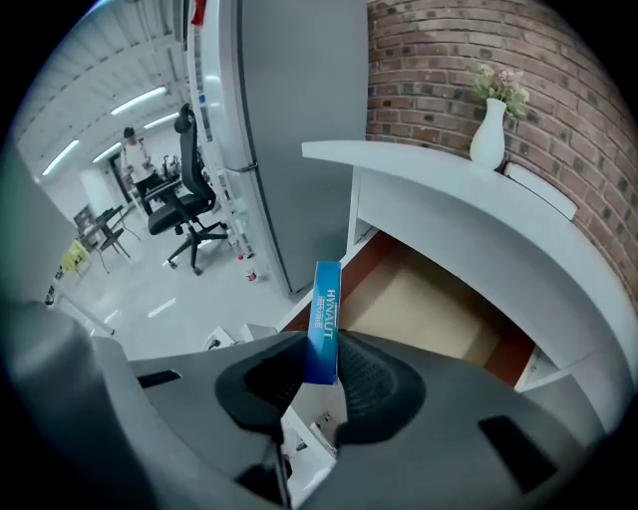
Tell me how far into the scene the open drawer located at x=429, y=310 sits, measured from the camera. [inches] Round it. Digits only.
9

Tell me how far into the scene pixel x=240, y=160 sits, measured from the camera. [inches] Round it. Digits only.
14

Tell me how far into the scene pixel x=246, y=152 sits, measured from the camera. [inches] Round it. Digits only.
14

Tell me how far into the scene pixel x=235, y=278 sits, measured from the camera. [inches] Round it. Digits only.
41

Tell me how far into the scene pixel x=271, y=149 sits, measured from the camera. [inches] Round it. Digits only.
15

